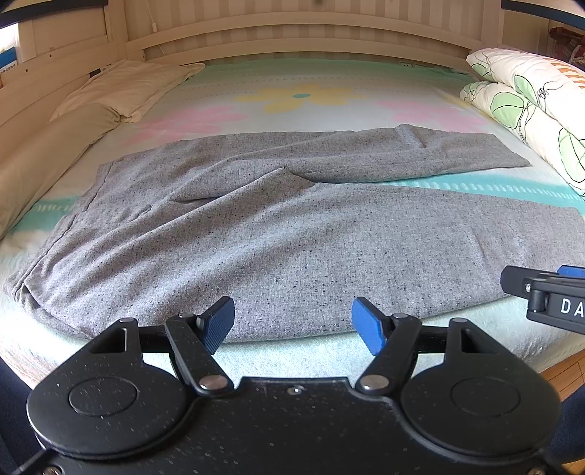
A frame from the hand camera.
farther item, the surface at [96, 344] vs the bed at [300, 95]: bed at [300, 95]
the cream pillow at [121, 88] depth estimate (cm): 67.5
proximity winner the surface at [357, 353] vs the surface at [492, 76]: surface at [357, 353]
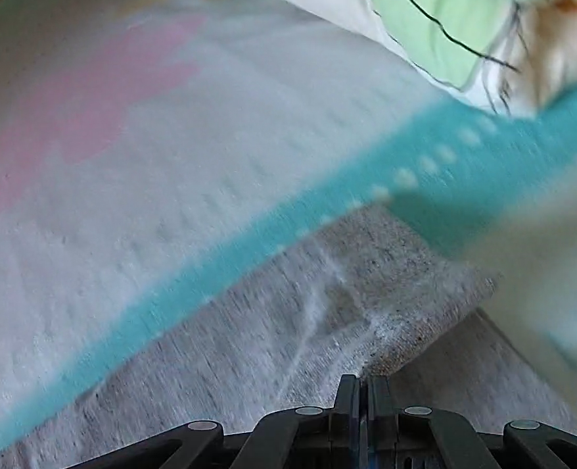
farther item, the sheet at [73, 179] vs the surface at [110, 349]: sheet at [73, 179]
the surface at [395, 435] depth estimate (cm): 9.4
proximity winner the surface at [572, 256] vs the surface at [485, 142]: surface at [572, 256]
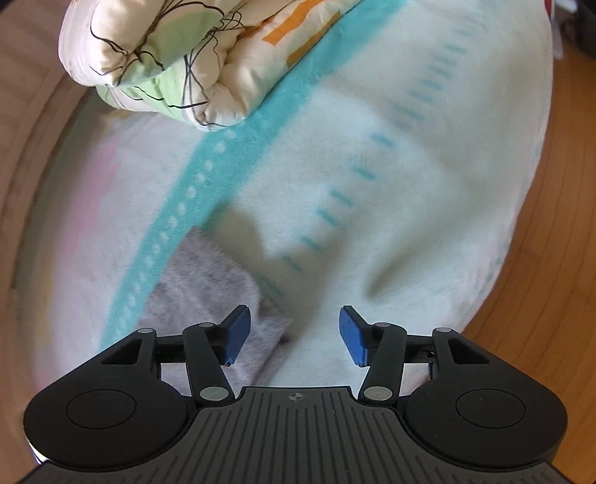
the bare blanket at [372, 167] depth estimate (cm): 19.6
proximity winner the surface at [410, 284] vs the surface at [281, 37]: surface at [410, 284]
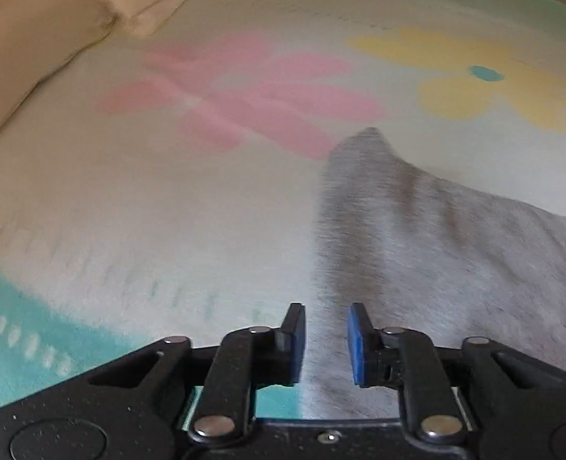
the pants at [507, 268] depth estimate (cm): 23.0
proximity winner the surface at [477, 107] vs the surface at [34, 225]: surface at [34, 225]
